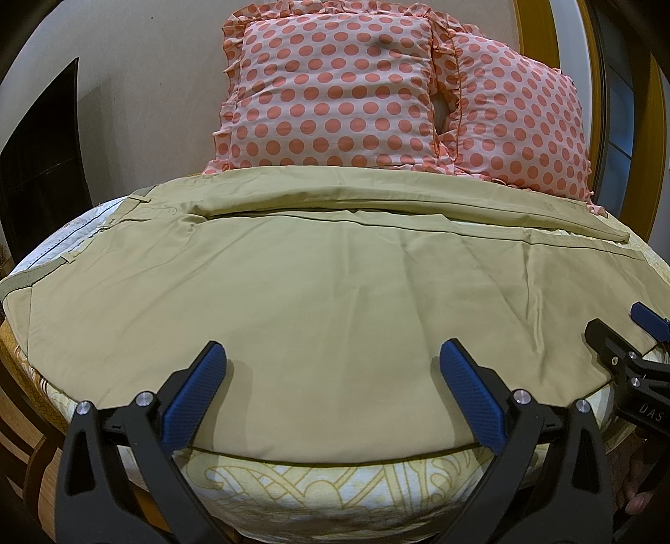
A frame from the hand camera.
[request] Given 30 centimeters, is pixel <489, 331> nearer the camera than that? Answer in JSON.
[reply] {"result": true}
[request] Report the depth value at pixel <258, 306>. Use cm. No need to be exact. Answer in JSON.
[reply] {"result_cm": 15}
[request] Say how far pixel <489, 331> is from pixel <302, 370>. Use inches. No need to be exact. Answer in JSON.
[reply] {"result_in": 4}
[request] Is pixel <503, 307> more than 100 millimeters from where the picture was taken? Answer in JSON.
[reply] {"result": true}
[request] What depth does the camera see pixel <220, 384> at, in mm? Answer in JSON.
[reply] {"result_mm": 102}
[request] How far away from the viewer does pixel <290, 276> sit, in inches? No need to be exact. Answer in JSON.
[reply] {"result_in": 7}
